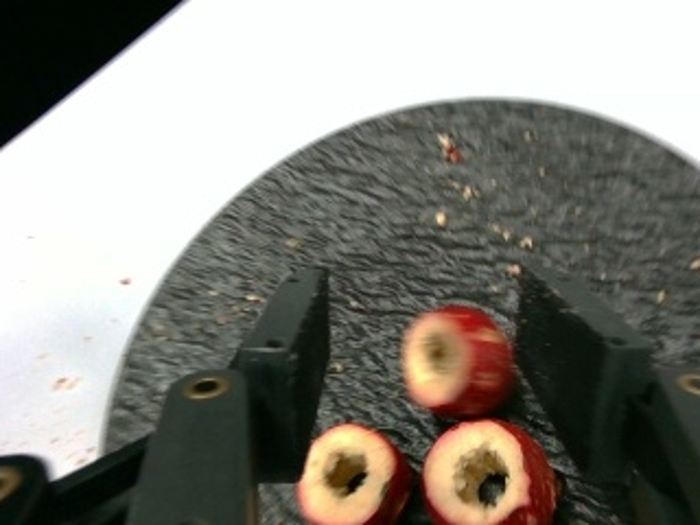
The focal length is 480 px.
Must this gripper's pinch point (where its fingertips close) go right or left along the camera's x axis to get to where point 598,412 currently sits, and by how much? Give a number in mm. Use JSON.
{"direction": "right", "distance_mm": 19}

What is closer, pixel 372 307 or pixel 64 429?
pixel 372 307

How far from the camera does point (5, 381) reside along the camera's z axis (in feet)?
0.81

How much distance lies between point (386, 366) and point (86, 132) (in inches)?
12.69

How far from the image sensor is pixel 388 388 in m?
0.15

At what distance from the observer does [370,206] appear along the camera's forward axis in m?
0.19

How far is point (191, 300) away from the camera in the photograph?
19.3 cm

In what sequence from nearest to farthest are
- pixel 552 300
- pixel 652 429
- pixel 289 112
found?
pixel 652 429 → pixel 552 300 → pixel 289 112

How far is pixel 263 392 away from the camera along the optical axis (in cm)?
7.1

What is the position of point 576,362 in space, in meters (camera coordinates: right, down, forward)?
(0.036, 0.016, 0.072)

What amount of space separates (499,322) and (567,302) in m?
0.07

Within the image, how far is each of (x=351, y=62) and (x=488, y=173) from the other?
148 millimetres

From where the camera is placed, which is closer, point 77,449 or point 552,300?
point 552,300

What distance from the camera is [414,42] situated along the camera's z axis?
26.8cm

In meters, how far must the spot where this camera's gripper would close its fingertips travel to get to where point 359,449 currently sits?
0.05

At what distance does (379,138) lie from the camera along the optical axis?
201 mm

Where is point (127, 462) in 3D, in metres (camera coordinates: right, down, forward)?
(-0.029, 0.026, 0.065)

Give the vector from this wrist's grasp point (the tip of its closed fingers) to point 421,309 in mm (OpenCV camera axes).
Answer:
(7, 9, 48)

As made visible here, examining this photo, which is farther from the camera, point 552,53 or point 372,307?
point 552,53

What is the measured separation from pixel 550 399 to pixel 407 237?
0.10 m

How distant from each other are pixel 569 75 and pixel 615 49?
0.078 feet

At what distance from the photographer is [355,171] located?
0.20m

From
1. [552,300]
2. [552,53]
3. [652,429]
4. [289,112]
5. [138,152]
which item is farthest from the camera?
[138,152]

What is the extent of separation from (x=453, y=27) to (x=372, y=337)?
7.61 inches

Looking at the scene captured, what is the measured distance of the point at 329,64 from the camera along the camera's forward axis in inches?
11.42

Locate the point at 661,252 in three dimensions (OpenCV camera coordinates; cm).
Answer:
(9.0, -0.3, 12.9)

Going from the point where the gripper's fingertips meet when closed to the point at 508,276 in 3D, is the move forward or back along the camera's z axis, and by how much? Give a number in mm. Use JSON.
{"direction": "forward", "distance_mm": 41}
